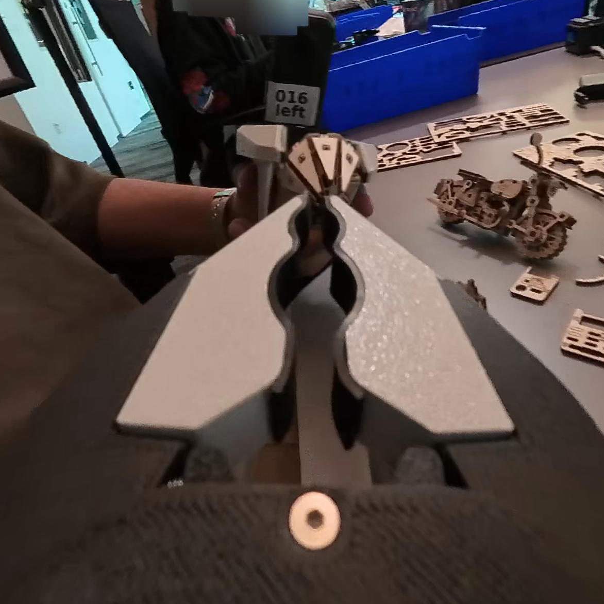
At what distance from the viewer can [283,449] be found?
0.246 meters

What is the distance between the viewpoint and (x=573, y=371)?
0.229 m

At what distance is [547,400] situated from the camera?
70mm

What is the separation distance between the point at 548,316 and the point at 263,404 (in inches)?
9.82

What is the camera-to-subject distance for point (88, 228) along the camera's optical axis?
40.4 centimetres

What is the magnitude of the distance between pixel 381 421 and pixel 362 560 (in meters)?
0.024

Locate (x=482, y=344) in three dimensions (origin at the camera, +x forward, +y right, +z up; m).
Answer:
(0.079, 0.034, -0.007)

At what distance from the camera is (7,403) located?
0.241 metres

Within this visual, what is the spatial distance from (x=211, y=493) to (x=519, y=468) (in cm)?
4.3

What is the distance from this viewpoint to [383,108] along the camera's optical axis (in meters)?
0.655

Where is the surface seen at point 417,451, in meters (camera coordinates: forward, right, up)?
(0.064, 0.017, -0.021)

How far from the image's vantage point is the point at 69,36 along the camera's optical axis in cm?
69.8

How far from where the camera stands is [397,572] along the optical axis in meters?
0.051

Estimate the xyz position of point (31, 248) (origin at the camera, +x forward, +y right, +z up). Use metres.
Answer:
(0.306, -0.195, 0.042)

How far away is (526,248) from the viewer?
0.984ft

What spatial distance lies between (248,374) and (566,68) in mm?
854
